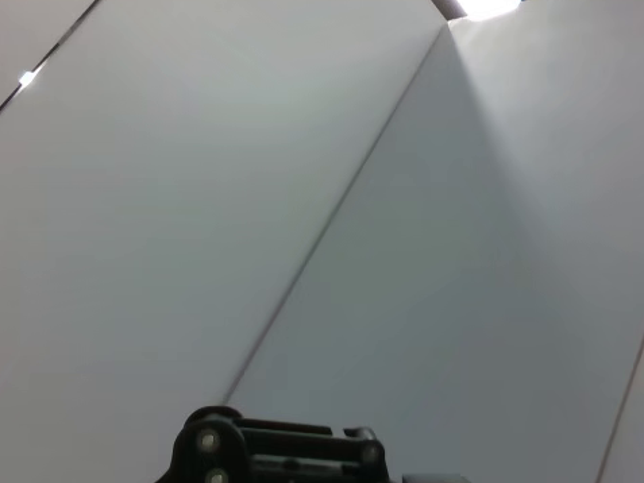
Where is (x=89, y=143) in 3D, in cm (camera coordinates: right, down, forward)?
(-22.1, -9.3, 77.4)

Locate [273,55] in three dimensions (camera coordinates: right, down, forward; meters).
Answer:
(-0.054, -0.207, 0.912)

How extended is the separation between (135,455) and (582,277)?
0.438 m

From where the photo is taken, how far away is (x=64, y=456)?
0.735 meters

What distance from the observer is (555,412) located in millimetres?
601

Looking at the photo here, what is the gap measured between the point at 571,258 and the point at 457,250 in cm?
12.4

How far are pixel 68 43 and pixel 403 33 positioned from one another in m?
0.444

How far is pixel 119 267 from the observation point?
0.782m

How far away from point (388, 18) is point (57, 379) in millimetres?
593

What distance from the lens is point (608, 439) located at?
56.3cm

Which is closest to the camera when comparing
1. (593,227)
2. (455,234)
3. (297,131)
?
(593,227)

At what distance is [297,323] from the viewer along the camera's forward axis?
0.860m

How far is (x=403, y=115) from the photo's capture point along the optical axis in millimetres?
995

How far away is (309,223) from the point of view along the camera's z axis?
92.8cm

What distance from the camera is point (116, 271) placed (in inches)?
30.70

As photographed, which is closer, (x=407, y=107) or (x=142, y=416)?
(x=142, y=416)

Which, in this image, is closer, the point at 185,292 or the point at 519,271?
the point at 519,271

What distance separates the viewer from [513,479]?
0.585 metres

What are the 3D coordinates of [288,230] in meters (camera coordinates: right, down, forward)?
(-0.038, -0.013, 0.908)

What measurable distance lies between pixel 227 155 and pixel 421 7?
0.370m

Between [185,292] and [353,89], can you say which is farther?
[353,89]

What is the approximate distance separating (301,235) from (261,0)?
265 millimetres

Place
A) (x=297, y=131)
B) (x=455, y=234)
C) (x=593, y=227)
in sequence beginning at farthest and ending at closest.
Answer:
(x=297, y=131), (x=455, y=234), (x=593, y=227)
